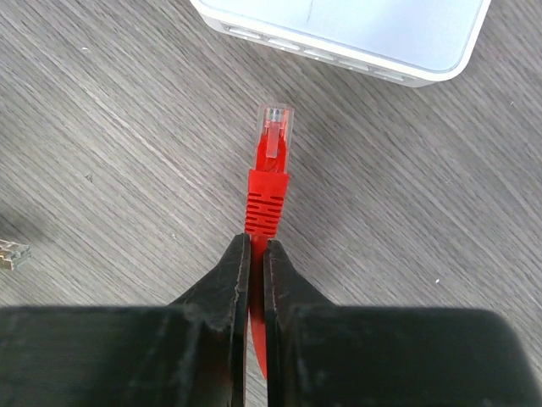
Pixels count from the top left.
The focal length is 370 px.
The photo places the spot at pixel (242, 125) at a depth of 15.7 cm.
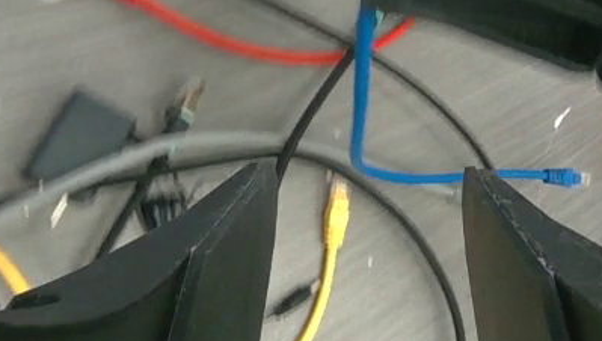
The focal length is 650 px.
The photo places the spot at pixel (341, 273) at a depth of 42.2 cm.
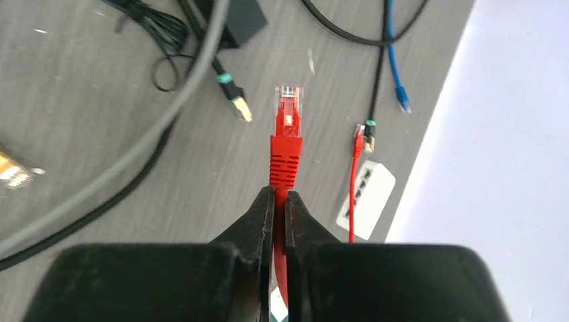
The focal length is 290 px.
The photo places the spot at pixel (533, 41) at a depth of 46.3 cm.
